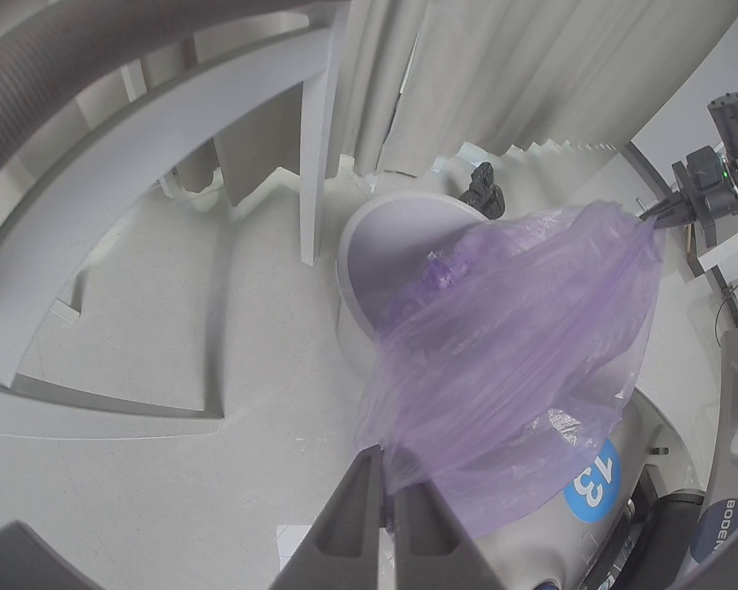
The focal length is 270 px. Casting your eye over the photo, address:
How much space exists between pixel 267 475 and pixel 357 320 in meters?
0.313

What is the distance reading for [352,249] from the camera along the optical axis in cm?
28.2

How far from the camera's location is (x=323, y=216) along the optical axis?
1.894 feet

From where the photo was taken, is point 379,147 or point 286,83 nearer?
point 286,83

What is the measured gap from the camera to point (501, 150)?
81.9cm

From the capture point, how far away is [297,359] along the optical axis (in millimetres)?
435

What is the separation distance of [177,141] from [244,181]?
0.431 m

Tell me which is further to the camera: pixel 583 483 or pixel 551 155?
pixel 551 155

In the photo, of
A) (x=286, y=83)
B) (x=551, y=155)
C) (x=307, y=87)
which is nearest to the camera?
(x=286, y=83)

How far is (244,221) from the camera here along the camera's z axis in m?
0.530

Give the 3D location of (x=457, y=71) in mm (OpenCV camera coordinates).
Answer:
(162, -429, 411)

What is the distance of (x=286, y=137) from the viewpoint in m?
0.502

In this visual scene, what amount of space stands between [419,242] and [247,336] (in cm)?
32.0

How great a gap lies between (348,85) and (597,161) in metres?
1.821

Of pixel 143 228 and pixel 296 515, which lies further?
pixel 143 228

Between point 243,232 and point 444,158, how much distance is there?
630 mm

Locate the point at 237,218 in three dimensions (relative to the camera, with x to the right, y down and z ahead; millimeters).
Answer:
(-278, -163, 530)

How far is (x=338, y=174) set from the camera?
0.645 metres

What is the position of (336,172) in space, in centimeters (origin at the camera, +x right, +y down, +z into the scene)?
(-7.6, -28.1, 58.8)

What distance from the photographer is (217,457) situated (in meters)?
0.340

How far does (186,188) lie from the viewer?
491 millimetres

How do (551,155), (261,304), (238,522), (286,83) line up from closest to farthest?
(286,83)
(238,522)
(261,304)
(551,155)

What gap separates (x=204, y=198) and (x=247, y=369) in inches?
15.86
